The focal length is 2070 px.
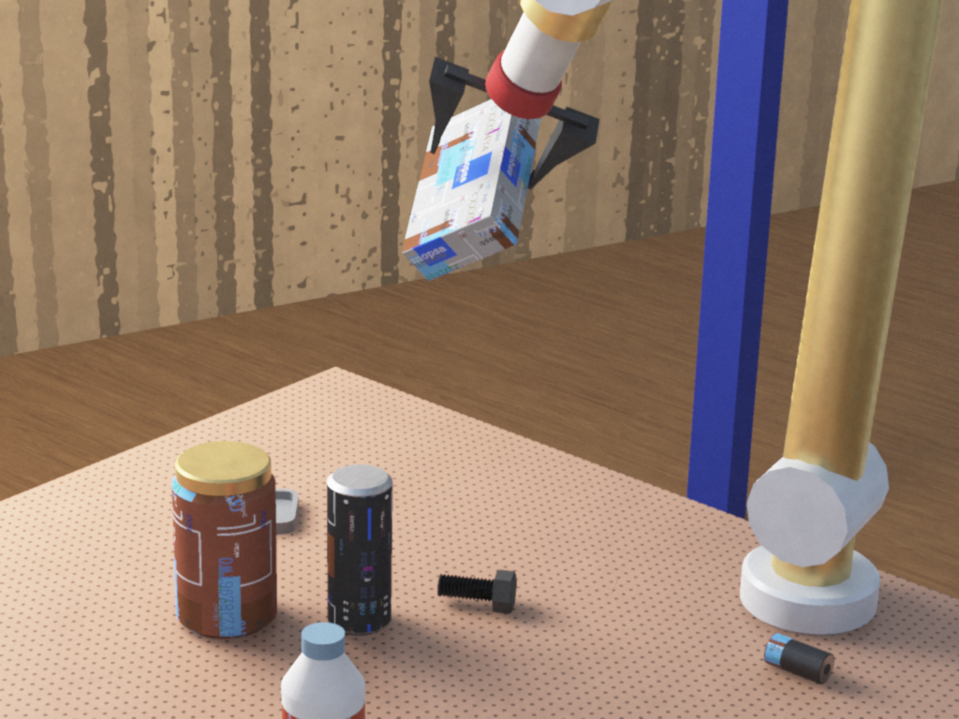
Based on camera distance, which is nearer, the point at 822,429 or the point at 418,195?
the point at 822,429

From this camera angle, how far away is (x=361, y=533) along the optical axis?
165.6 cm

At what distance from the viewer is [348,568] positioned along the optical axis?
5.475ft

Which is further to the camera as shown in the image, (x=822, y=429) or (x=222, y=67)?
(x=222, y=67)

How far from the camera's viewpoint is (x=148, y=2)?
4180 millimetres

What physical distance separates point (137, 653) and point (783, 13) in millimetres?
1934

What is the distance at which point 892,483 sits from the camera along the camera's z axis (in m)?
3.832

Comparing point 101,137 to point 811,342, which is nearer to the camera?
point 811,342

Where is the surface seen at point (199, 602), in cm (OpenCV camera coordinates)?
(-22.6, 19.6, 167.0)

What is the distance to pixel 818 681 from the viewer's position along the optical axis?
1636mm

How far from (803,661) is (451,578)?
0.303 m

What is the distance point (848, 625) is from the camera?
1.714 m

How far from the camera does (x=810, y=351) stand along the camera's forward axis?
165.1 cm

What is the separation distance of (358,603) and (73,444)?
2.316m

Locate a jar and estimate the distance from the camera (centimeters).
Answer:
(225, 539), 164.4 centimeters

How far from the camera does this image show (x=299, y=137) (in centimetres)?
447.0

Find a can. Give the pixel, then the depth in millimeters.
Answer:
(360, 549), 1661 millimeters

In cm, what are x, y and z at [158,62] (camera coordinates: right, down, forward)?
(-65.7, -60.9, 423.7)

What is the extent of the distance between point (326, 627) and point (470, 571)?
1.220 feet
